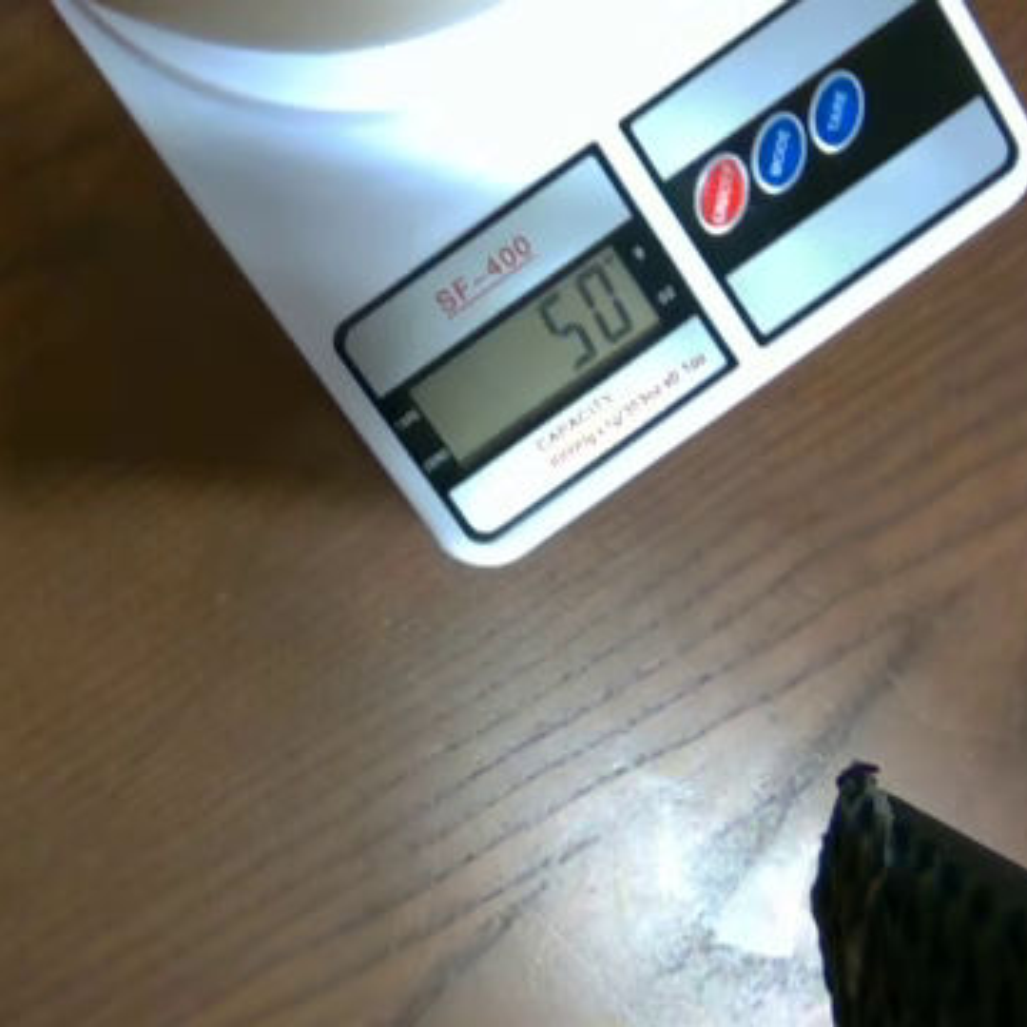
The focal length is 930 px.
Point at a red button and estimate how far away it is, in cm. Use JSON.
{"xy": [723, 186], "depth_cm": 19.1}
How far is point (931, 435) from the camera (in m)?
0.21
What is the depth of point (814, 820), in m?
0.21
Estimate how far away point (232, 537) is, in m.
0.21
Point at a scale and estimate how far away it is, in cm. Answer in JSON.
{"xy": [566, 203], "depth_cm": 19.0}
